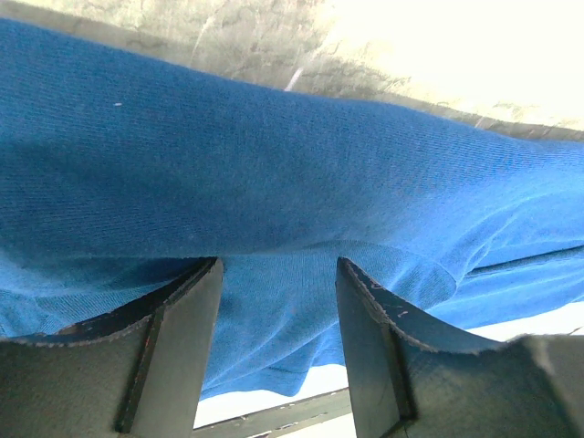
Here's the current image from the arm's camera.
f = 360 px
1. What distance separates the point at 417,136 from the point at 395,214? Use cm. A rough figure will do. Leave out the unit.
3
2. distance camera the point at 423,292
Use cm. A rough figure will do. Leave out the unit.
20
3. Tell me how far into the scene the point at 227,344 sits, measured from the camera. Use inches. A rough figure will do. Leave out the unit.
7
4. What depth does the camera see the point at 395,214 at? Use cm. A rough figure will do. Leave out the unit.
13
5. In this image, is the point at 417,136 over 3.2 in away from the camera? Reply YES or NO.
YES
